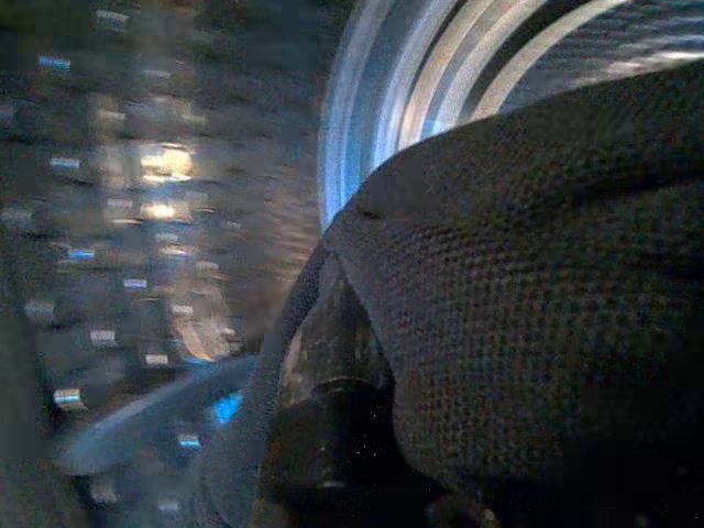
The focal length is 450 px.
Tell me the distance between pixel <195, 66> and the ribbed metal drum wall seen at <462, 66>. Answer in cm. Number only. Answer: 26.3
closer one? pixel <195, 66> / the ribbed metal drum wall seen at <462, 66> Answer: pixel <195, 66>
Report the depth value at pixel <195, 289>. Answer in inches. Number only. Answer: 15.8
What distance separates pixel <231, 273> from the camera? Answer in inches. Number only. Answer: 17.0
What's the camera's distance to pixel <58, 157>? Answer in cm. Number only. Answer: 31.1
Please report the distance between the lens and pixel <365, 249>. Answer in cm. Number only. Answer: 6.4
